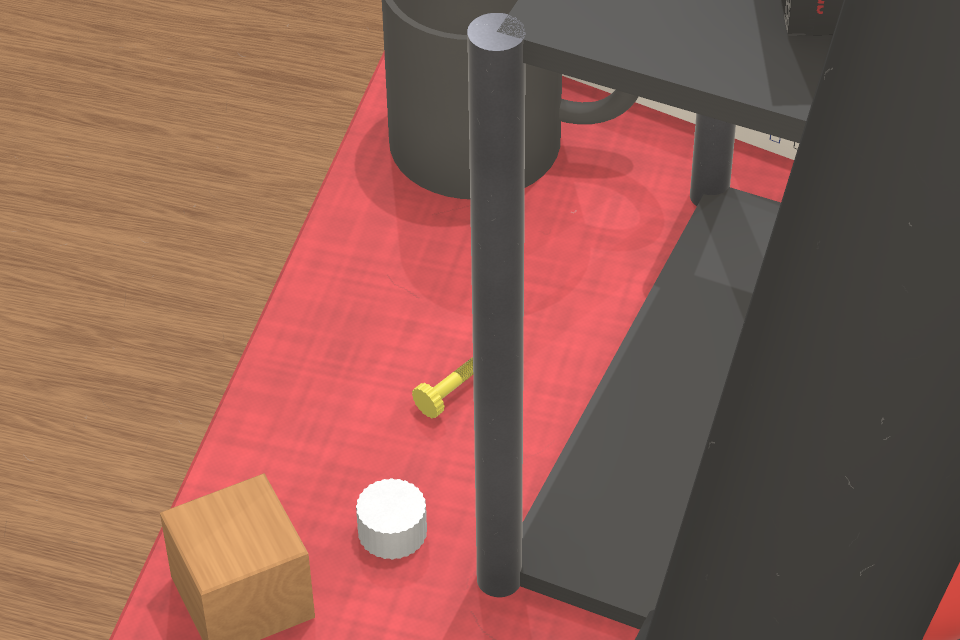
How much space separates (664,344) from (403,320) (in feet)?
0.360

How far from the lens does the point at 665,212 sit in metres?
1.016

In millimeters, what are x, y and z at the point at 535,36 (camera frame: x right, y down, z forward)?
(16, -83, 684)

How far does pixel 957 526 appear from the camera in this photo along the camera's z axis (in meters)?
0.503

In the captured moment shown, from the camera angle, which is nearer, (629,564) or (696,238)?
(629,564)

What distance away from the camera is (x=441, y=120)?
0.992 metres

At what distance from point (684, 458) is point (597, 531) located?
5.0cm

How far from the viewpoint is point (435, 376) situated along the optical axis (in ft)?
3.129

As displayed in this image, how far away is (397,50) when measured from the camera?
98.1cm

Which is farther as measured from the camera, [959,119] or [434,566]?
[434,566]

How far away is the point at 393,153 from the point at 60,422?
997 mm

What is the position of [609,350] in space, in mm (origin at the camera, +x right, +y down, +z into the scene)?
(53, 13, 962)

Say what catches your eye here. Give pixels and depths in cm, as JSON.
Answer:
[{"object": "cube", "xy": [239, 562], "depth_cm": 84.0}]

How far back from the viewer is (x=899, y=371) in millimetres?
454

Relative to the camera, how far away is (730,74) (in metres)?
0.672

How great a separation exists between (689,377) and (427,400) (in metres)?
0.106

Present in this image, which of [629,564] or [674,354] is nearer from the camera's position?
[629,564]

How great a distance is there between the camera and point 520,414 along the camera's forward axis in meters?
0.808
